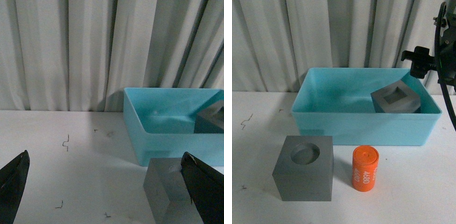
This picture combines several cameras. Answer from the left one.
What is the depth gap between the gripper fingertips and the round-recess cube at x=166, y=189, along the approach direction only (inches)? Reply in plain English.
In the gripper's forward direction, the gap from the tips to the round-recess cube at x=166, y=189 measures 4.4 inches.

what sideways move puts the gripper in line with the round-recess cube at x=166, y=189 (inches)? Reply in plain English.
Measured sideways from the fingers, the position of the round-recess cube at x=166, y=189 is 4.6 inches to the right.

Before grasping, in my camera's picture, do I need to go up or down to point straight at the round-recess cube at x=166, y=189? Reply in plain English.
As shown by the wrist cam, the gripper reaches the round-recess cube at x=166, y=189 in aim by moving down.

